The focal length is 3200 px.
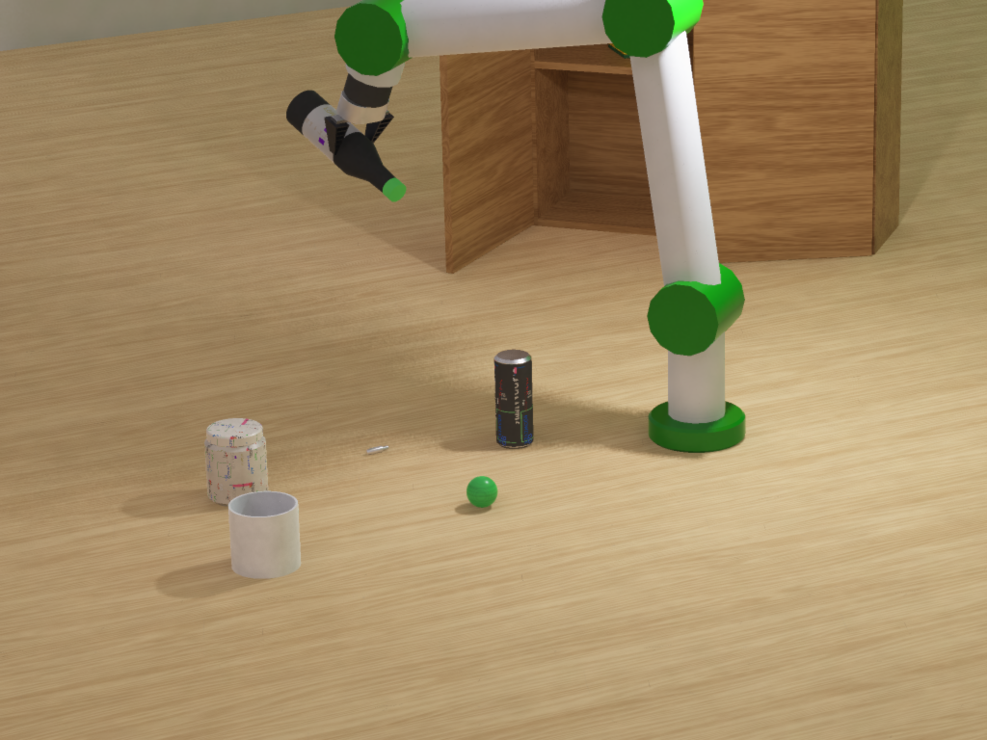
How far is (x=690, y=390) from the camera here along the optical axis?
4.504 meters

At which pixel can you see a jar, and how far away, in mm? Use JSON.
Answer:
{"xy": [235, 460], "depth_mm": 4332}

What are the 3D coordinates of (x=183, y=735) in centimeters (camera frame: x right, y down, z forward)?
(-35.9, 42.3, 370.5)

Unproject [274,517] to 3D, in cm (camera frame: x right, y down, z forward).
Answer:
(-28.1, 19.0, 410.3)

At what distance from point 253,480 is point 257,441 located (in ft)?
0.173

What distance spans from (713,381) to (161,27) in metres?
2.761

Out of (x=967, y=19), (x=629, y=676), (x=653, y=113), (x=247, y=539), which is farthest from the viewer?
(x=967, y=19)

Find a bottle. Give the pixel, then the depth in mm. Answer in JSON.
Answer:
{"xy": [352, 146], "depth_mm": 4603}

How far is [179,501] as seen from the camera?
4385 millimetres

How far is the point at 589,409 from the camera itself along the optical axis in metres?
4.680

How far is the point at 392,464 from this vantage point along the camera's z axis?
4494 millimetres

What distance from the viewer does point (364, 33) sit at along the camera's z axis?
448.0cm

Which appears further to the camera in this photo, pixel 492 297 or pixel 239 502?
pixel 492 297

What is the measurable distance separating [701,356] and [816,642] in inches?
27.10

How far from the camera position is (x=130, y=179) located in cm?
587.1

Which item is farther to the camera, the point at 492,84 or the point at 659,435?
the point at 492,84

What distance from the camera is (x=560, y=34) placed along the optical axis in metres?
4.401

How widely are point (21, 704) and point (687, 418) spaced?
1.153 m

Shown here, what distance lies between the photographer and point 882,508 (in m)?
4.299
